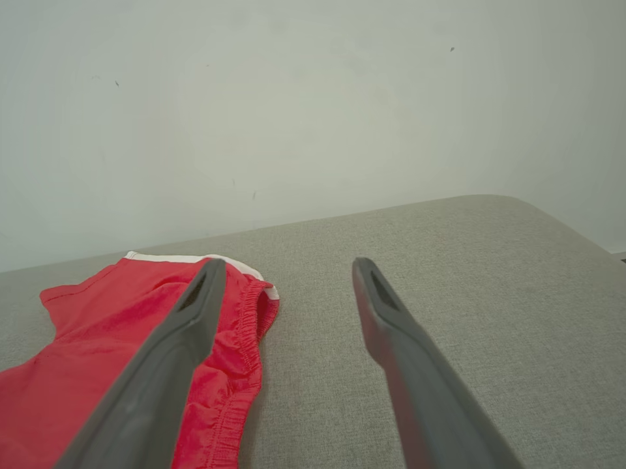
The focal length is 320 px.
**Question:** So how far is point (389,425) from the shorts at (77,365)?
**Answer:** 266 mm.

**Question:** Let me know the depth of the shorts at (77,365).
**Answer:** 270 mm.

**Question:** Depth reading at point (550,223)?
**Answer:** 421 mm.

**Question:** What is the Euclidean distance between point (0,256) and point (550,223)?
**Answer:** 1036 mm.

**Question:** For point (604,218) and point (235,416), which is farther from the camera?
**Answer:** Point (604,218).

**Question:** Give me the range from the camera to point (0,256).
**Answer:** 663 mm.

